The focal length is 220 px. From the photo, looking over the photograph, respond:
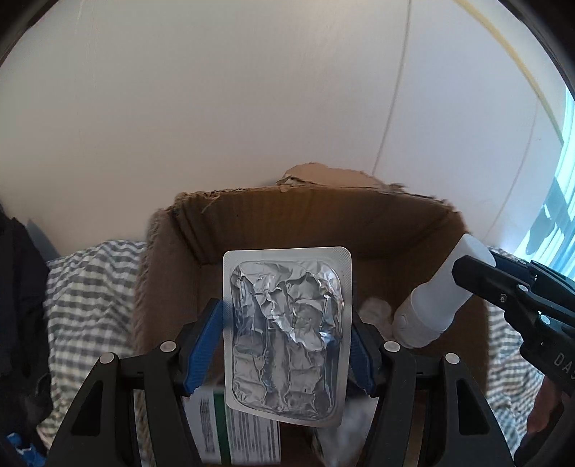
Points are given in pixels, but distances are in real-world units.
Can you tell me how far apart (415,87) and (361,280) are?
24.9 centimetres

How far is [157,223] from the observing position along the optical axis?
0.402 feet

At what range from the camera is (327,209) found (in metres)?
0.171

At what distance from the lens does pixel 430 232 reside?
0.652 feet

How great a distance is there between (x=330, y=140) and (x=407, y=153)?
0.348 ft

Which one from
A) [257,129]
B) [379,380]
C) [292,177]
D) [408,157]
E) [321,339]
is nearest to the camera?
[379,380]

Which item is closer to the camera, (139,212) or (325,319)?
(325,319)

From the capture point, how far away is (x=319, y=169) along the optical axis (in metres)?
0.170

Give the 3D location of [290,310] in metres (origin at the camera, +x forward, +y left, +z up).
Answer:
(0.097, -0.001, -0.035)

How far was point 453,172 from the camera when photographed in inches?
10.25

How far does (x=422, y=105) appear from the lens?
7.73 inches

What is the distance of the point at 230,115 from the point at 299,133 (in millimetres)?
75

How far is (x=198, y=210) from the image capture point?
146mm

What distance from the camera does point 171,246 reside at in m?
0.146

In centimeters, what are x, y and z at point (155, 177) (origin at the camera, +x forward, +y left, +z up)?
(22.4, 15.7, 6.8)

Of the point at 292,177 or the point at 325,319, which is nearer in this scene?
the point at 325,319

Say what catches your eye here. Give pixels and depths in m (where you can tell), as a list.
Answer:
- green-and-white printed carton (236,436)
- blister pack (287,333): 0.094 m
- open cardboard box (167,266): 0.138 m

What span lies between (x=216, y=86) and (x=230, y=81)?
0.014m
